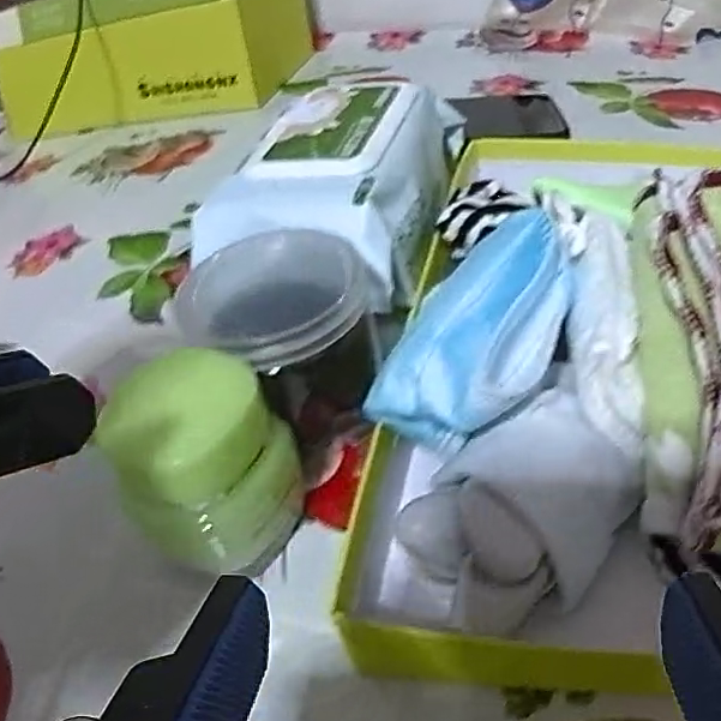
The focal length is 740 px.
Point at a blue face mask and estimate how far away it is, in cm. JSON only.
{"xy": [472, 355], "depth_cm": 20.2}
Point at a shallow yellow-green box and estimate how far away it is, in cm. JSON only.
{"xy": [211, 58], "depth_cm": 51.6}
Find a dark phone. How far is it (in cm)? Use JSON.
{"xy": [524, 118], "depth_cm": 46.1}
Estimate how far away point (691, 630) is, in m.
0.101
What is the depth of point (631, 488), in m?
0.214
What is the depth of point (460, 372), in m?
0.202
